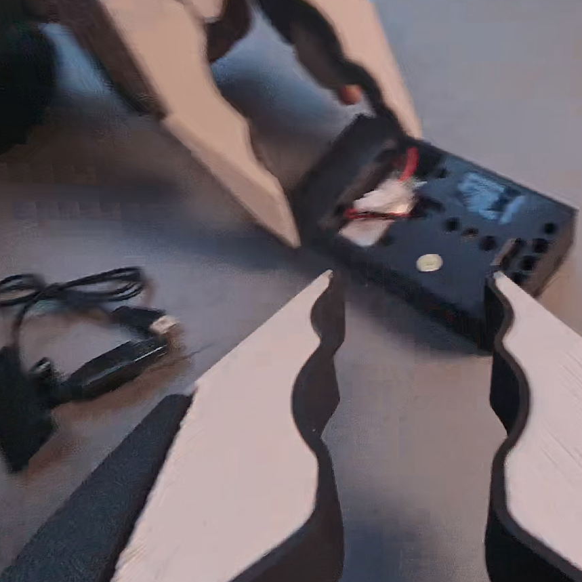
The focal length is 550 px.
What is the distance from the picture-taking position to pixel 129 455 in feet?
0.287

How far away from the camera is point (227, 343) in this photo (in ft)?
0.773

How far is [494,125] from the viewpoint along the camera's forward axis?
24.7 centimetres

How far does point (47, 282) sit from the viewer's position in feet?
0.945

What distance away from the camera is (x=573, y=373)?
0.088 metres

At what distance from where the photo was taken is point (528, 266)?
0.184m

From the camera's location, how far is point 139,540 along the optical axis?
0.073 meters

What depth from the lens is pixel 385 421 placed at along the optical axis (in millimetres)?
194
